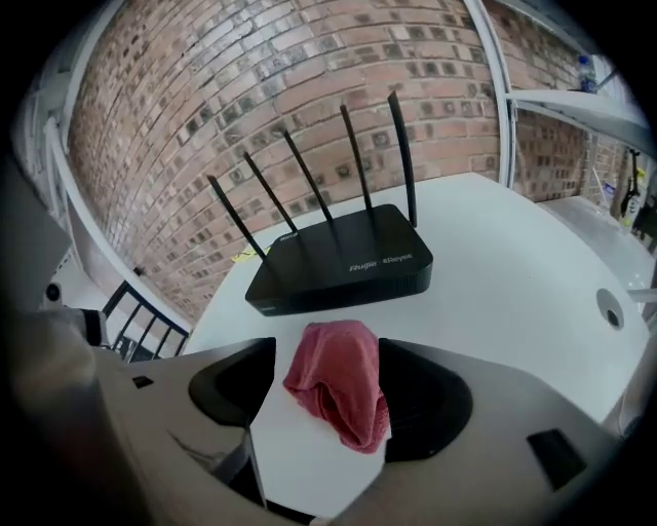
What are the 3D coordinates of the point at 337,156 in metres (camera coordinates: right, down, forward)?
(0.026, -0.308, 0.400)

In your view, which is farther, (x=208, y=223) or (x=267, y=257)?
(x=208, y=223)

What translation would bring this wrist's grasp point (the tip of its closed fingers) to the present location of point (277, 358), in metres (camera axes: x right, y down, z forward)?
(-0.059, 0.070, 0.071)

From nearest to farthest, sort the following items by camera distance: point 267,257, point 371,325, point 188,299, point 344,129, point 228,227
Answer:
point 371,325, point 267,257, point 344,129, point 228,227, point 188,299

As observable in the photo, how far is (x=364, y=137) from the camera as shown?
1.176ft

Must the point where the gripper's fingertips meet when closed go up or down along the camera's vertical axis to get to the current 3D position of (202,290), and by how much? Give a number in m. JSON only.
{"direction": "down", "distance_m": 0.141}

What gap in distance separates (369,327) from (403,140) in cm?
24.3

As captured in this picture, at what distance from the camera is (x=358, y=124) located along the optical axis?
338 mm

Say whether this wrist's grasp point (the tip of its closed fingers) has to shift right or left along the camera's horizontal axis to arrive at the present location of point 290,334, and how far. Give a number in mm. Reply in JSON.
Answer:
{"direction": "left", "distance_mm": 46}

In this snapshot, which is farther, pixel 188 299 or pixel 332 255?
pixel 188 299

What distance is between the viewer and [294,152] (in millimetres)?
238

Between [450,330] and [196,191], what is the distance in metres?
0.808

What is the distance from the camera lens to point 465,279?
16.1 cm

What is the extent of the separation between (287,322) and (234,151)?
1.740ft

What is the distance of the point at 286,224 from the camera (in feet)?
1.682

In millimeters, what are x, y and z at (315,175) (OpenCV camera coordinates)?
(-39, -269, 440)

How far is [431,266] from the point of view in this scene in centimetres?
15.2

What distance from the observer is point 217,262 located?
0.713 metres

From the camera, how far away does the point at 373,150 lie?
380 mm

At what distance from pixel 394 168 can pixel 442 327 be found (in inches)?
17.81

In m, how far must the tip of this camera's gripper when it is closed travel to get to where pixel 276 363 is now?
0.115

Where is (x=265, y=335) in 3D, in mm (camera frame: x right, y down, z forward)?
(-94, 108, 209)

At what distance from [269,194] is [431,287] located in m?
0.324

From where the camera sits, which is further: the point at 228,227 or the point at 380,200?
the point at 228,227

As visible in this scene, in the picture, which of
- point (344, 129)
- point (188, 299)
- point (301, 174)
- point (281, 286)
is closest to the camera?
point (281, 286)

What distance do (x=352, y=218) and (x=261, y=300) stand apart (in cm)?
20.6

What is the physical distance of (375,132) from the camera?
34.6cm
